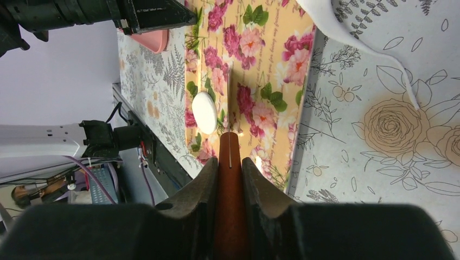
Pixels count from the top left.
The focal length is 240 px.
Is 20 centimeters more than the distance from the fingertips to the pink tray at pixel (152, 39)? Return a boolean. False
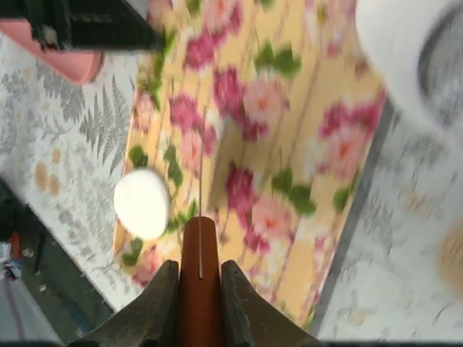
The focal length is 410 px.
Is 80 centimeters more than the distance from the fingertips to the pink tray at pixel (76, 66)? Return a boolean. True
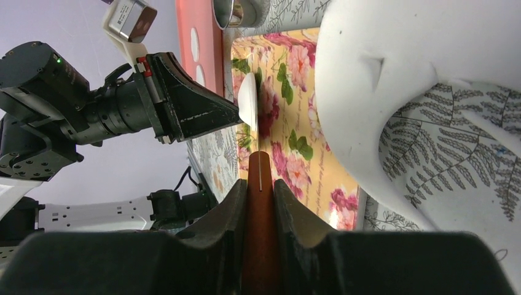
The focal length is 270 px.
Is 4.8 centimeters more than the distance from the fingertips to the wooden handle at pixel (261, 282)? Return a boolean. False
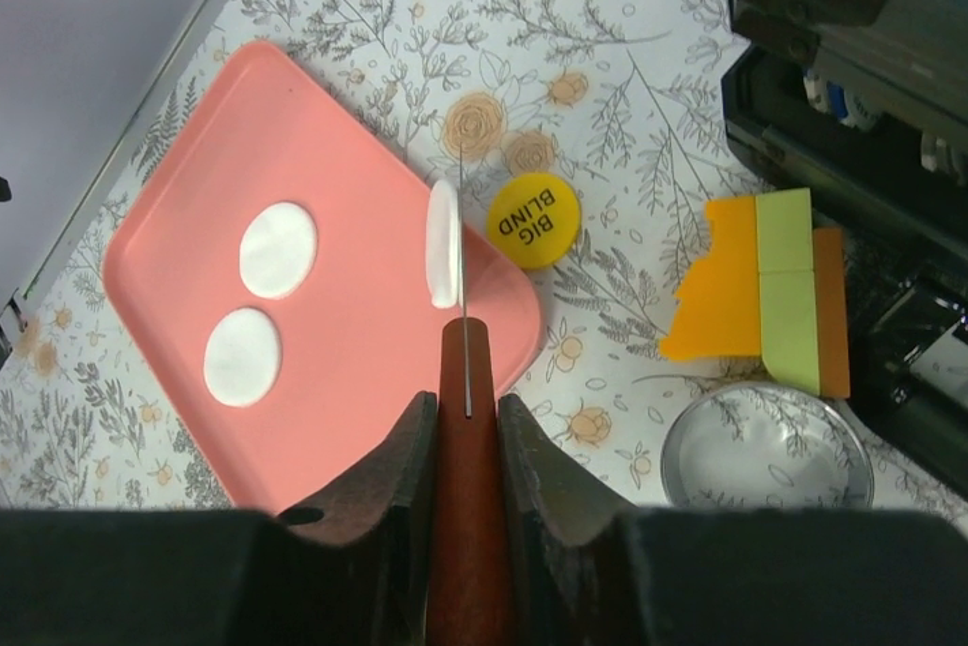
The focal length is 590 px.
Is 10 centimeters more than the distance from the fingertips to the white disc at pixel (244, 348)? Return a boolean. False
